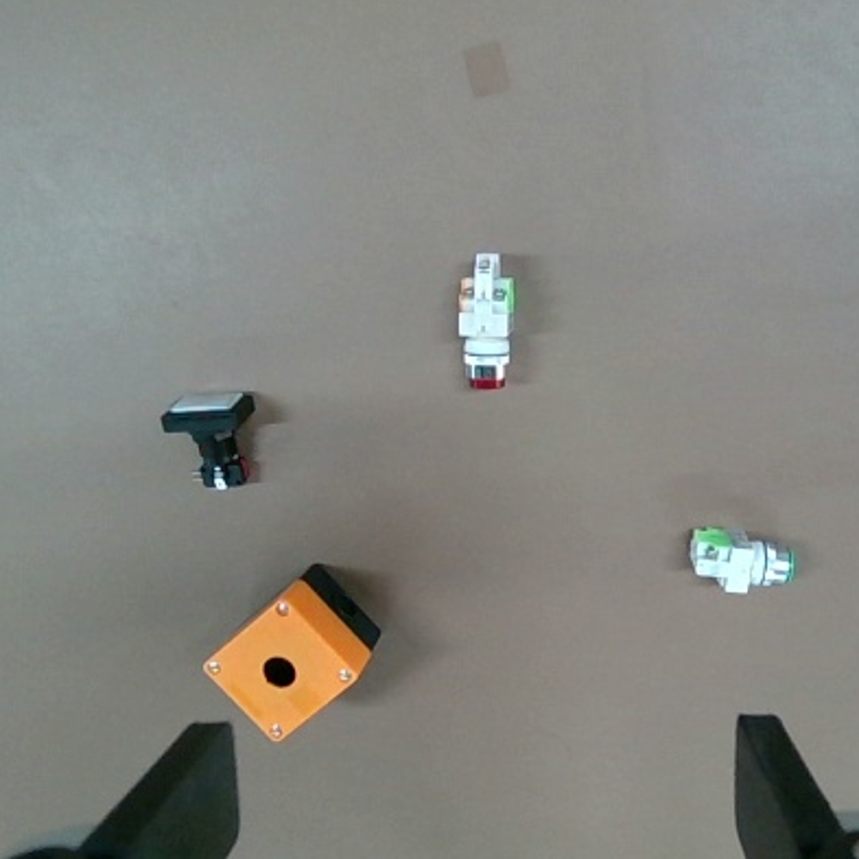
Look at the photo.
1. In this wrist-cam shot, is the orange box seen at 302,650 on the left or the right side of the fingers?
left
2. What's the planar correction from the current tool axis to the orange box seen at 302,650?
14.4 centimeters to the left; 11.8 centimeters down
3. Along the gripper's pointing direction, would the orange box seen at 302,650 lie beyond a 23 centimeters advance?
yes
